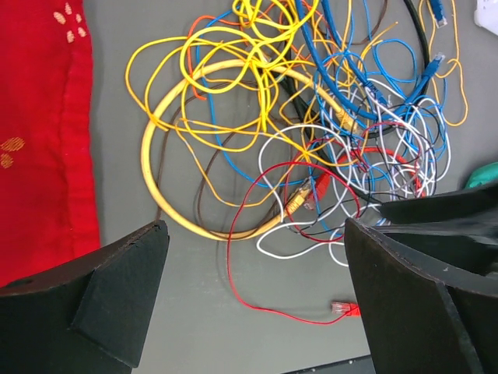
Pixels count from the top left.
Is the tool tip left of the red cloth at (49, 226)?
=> No
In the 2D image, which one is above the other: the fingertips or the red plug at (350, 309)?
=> The fingertips
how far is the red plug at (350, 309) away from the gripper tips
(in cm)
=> About 24.0 cm
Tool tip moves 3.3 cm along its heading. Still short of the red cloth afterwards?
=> No
